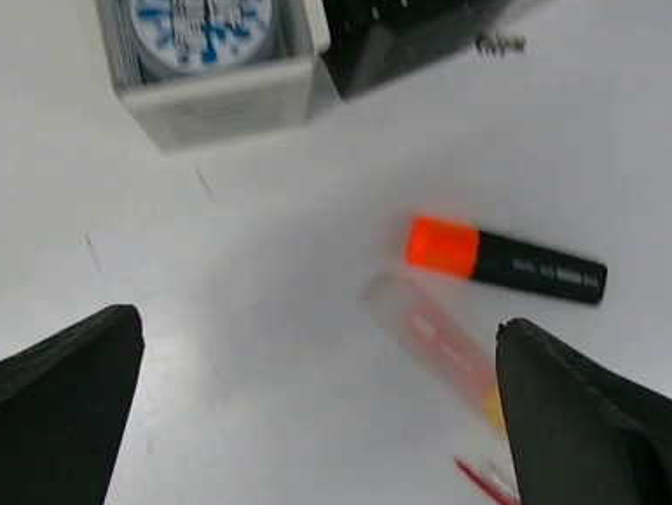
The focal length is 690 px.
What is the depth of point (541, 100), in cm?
36.9
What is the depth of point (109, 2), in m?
0.265
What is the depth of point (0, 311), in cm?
33.4
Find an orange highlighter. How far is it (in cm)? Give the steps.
Position in the image: (456, 249)
Edge pixels: (410, 237), (605, 286)
Size in the image = √((605 - 410)² + (286 - 237)²) = 201 px
Physical size ≈ 10.6 cm
Depth = focal length · physical size / size in the image = 690 · 10.6 / 201 = 36.4 cm
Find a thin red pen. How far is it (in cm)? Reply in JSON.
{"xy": [503, 498], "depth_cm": 35.1}
